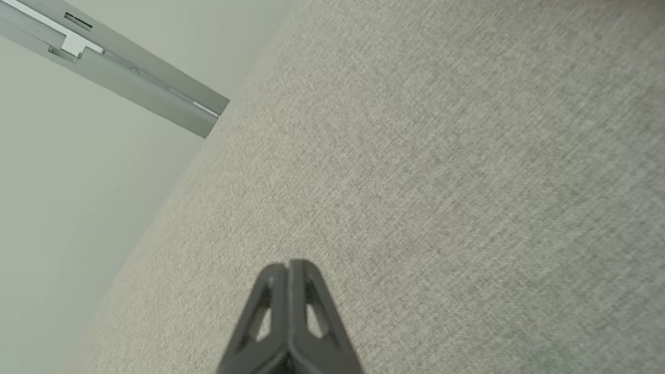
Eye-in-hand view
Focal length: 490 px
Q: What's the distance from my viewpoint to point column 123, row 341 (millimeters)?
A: Point column 123, row 341 sits about 375 mm away.
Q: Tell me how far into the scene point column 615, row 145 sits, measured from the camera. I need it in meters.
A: Close to 0.150 m.
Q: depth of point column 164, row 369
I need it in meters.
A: Somewhere near 0.288 m.
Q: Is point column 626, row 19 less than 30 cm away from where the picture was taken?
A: Yes
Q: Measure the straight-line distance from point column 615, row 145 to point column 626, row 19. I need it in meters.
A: roughly 0.044 m
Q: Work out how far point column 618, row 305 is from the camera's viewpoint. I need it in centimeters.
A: The depth is 13.1 cm.
